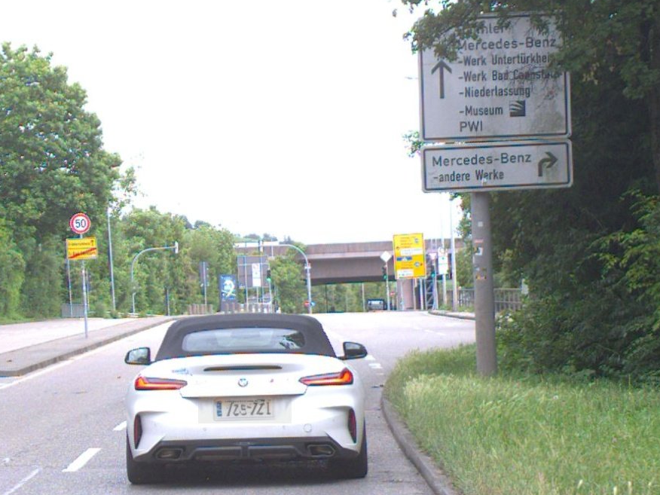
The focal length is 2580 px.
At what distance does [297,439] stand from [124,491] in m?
1.82

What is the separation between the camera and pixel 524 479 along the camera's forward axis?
15810 millimetres

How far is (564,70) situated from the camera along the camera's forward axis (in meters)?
32.8

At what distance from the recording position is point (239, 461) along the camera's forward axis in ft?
61.3

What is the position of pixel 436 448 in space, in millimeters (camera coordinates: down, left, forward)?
(1707, -909, 22064)

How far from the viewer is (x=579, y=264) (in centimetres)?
3674

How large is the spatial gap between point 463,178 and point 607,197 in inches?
144

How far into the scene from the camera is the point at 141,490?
19.8 m

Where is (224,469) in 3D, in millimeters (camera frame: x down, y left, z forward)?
(1621, 769, 18908)

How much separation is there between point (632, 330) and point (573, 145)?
8.81 ft

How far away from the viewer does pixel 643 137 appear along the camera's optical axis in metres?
36.1

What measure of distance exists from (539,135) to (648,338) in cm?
324

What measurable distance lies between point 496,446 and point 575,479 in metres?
2.99

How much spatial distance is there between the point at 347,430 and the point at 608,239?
1749cm

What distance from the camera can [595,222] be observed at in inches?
1448

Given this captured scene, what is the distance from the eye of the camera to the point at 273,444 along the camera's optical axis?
736 inches

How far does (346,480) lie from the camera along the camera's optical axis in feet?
66.9

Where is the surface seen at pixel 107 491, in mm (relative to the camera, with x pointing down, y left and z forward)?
(1871, 1719, 19847)
